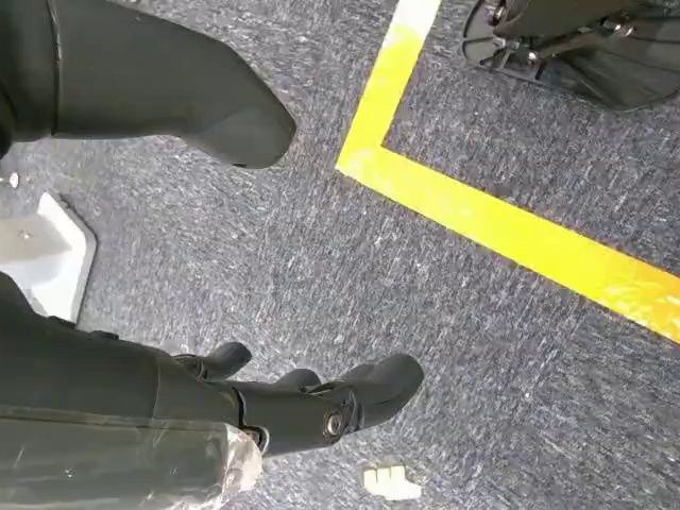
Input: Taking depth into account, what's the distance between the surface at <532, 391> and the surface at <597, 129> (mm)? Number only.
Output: 290
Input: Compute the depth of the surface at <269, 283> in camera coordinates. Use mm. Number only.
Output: 719
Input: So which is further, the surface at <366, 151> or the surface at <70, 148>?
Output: surface at <70, 148>
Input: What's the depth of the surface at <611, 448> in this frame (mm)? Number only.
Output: 505
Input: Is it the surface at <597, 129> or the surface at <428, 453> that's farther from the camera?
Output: surface at <428, 453>
